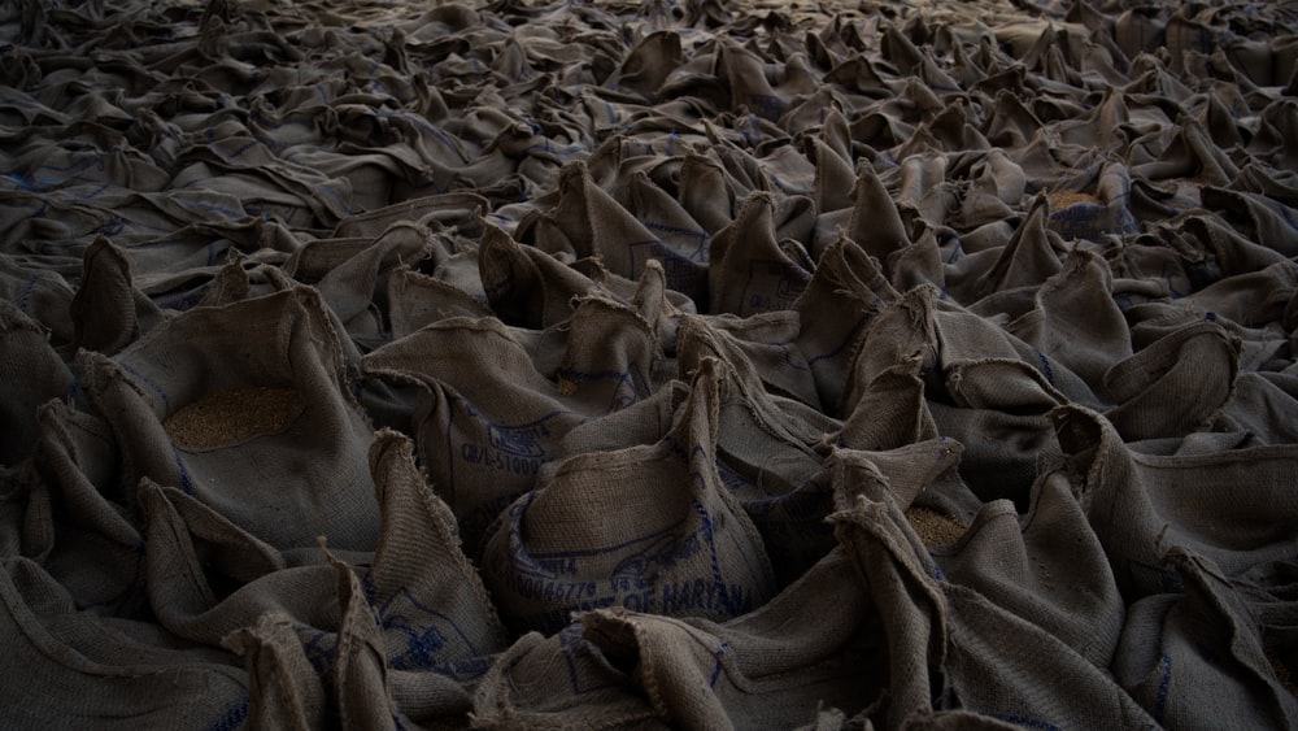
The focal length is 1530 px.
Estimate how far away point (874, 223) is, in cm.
393.8
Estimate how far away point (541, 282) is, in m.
3.39
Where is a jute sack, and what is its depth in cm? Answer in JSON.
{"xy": [514, 397], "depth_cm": 292.7}
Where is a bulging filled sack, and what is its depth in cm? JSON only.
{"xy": [631, 531], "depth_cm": 256.0}
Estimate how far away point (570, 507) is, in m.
2.54
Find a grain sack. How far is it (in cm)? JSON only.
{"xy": [227, 451], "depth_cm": 283.7}
